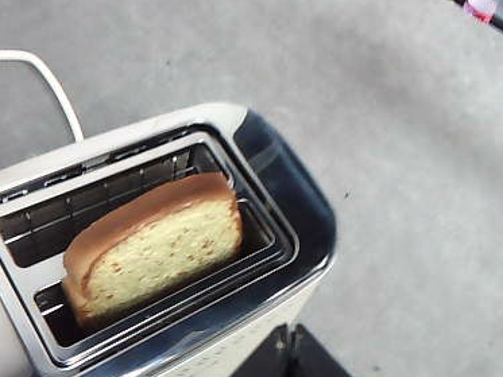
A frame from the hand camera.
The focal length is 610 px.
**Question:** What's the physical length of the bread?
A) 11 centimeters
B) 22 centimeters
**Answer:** A)

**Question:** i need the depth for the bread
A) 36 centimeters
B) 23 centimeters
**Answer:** A)

